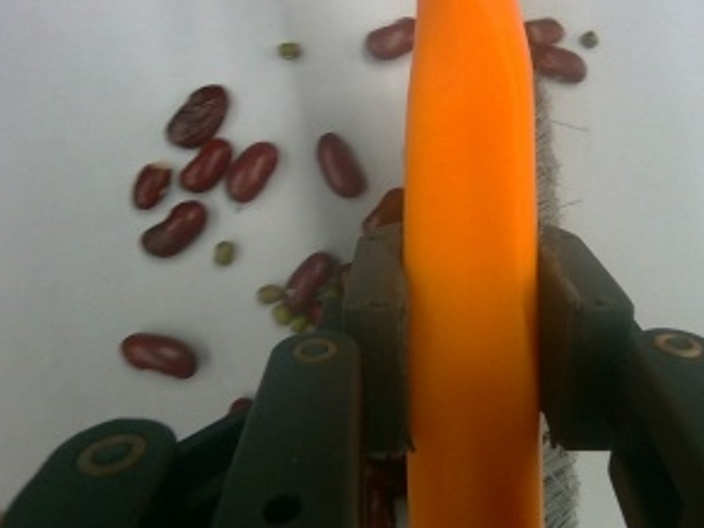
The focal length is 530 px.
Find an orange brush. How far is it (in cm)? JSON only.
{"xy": [471, 184], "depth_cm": 7.3}
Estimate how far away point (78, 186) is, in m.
0.114
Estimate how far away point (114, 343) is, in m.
0.114
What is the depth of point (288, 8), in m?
0.129
